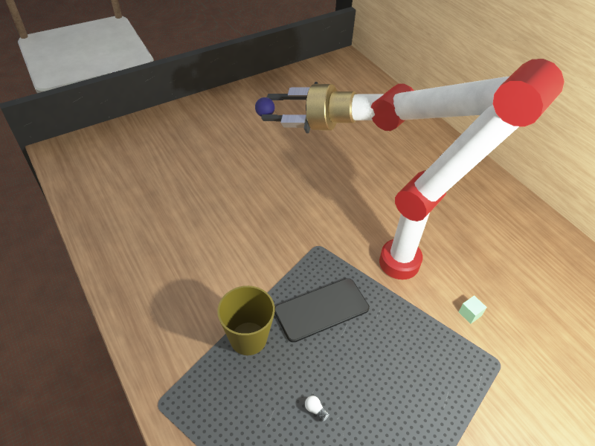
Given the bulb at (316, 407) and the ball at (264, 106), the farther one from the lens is the ball.
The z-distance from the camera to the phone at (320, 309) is 89.9 centimetres.
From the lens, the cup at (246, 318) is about 87.4 centimetres away.
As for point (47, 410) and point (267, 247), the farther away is point (47, 410).
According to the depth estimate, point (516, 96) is 59.4 centimetres from the camera.
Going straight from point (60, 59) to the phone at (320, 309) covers 160.6 centimetres.
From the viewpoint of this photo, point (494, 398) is 81.4 centimetres away.
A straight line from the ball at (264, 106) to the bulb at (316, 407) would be 53.9 centimetres long.
